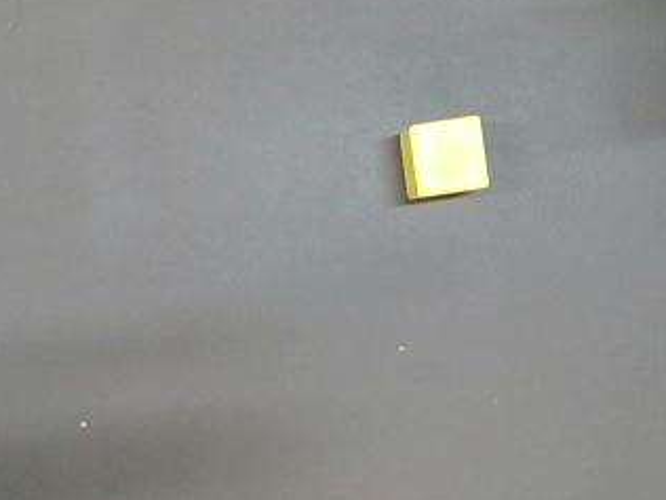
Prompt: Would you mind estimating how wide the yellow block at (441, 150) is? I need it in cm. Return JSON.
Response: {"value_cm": 5.7}

